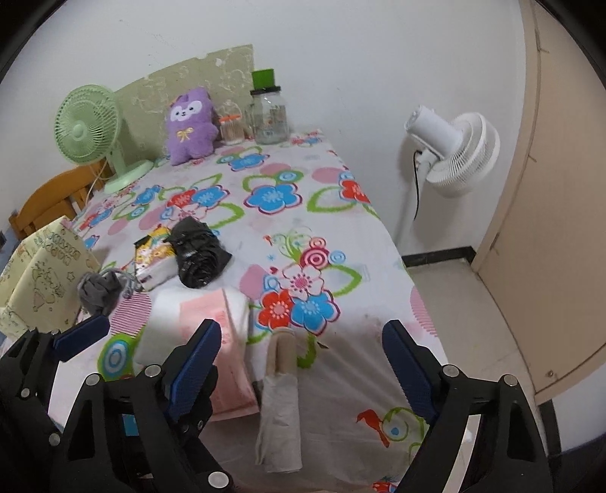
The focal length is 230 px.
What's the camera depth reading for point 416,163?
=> roughly 564 mm
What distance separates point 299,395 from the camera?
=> roughly 136 mm
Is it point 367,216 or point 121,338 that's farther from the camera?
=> point 367,216
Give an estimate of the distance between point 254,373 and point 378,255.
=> roughly 156 mm
